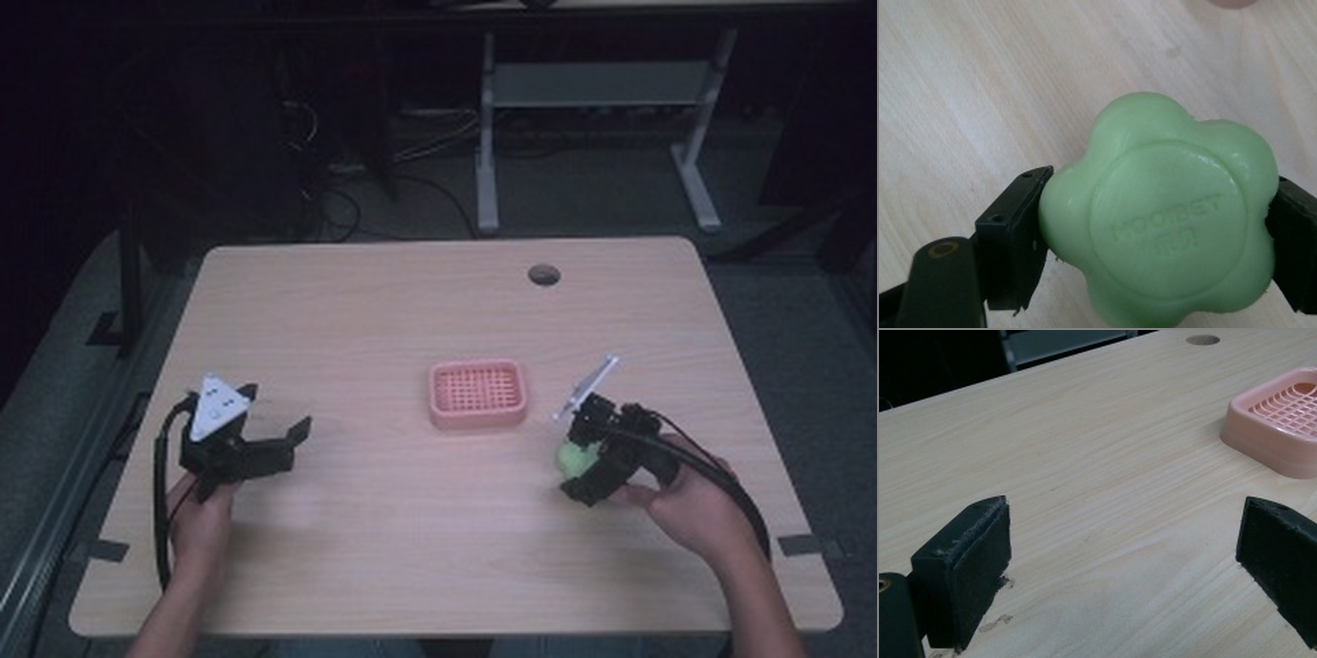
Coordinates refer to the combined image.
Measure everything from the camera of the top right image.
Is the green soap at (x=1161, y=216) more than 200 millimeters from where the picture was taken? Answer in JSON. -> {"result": false}
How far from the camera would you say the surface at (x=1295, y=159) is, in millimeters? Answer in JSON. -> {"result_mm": 144}
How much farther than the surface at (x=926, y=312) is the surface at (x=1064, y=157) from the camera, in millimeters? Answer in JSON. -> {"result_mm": 97}
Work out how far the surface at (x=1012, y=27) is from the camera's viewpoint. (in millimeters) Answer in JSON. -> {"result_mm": 150}
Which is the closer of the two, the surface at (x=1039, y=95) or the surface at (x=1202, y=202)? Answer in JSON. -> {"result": "surface at (x=1202, y=202)"}
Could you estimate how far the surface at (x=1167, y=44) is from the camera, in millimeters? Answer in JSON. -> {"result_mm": 148}
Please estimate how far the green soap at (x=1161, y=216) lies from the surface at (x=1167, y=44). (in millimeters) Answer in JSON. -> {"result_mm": 111}
